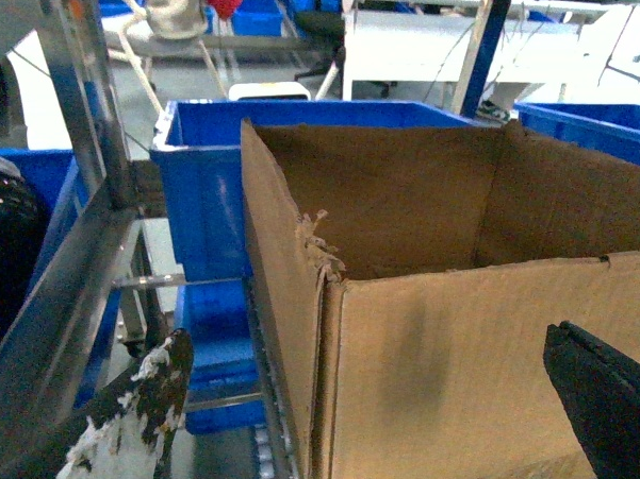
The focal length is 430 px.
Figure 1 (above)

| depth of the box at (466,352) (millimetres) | 195 |
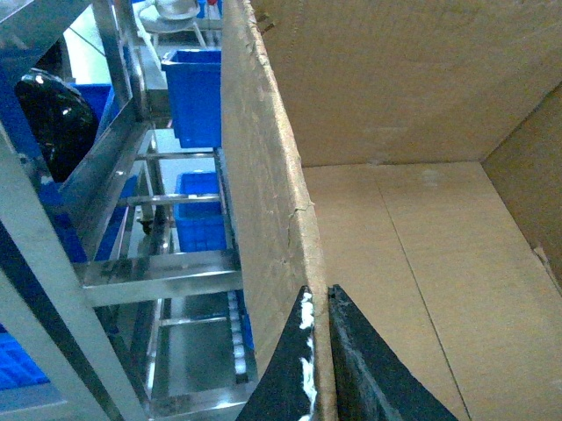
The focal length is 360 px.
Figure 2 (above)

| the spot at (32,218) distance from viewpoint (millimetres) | 312 |
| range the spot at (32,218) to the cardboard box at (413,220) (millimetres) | 353 |
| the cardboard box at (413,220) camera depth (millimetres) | 354 |
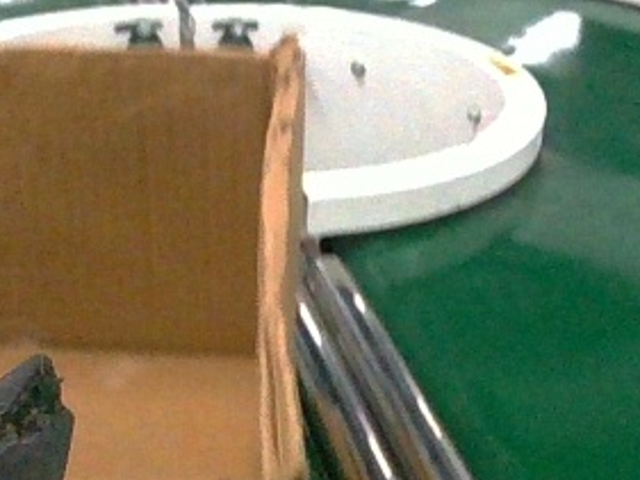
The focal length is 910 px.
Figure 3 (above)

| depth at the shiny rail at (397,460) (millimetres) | 489 |
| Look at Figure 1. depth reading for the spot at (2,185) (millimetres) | 692 |
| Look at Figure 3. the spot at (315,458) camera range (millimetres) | 505 |
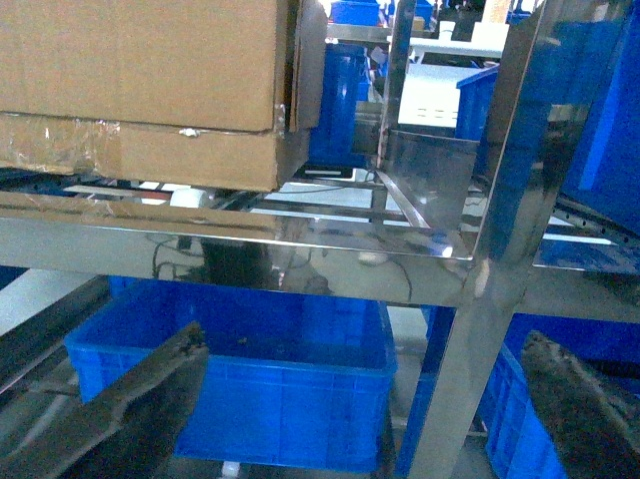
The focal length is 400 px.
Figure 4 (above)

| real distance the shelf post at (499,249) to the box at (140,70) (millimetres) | 273 |
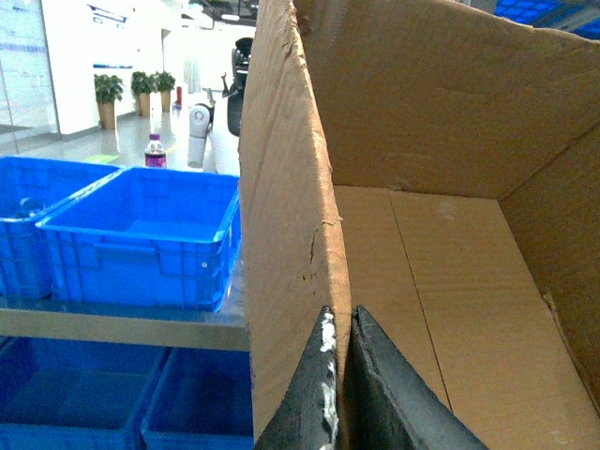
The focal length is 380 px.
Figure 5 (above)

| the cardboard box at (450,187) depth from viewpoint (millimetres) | 409 |
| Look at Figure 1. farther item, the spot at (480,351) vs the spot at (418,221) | spot at (418,221) |
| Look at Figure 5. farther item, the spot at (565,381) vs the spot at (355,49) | spot at (565,381) |
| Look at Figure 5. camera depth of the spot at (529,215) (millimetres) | 404 |
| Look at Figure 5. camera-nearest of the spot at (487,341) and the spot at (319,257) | spot at (319,257) |
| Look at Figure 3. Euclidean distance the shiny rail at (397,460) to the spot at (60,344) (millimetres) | 197 |
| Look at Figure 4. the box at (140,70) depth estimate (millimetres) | 288 |
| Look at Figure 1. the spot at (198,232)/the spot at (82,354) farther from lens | spot at (198,232) |
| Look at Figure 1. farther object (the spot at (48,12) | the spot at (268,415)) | spot at (48,12) |
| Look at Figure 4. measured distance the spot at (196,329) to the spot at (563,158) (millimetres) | 206 |
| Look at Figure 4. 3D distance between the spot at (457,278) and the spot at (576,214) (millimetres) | 219 |
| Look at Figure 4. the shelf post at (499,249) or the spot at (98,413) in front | spot at (98,413) |
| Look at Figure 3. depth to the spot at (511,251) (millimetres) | 703 |
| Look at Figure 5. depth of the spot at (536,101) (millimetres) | 309 |
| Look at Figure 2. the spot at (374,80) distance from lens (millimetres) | 282 |
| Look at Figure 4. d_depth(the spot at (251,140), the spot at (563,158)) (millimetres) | 90 |
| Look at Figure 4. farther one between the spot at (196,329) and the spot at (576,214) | spot at (576,214) |
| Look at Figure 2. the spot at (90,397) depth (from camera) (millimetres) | 547 |
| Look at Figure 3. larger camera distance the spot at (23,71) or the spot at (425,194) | spot at (425,194) |
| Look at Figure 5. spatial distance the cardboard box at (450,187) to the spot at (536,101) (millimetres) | 121 |
